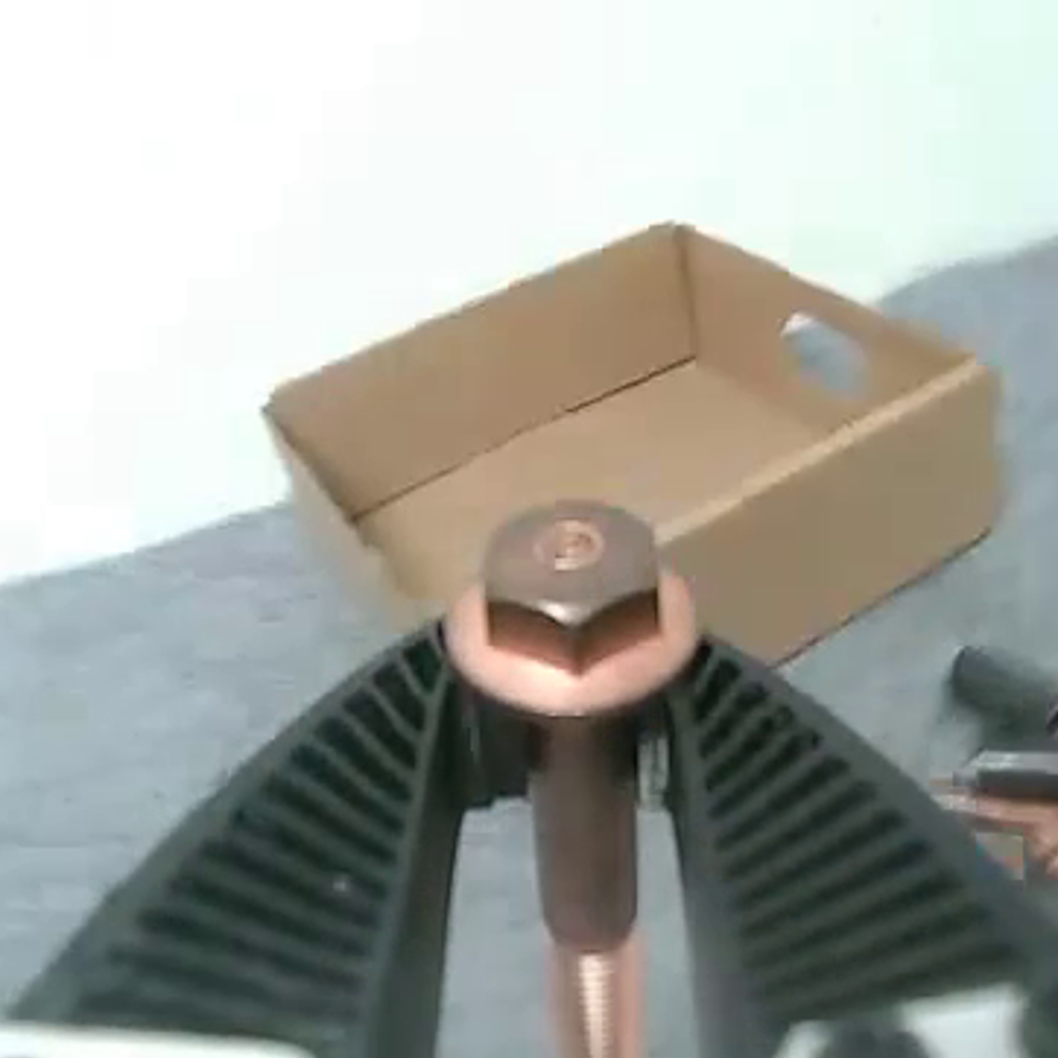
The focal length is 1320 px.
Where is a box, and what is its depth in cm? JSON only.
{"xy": [670, 404], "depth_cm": 55.7}
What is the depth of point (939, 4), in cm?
56.8
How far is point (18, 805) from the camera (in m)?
0.412
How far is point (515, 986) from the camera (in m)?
0.330
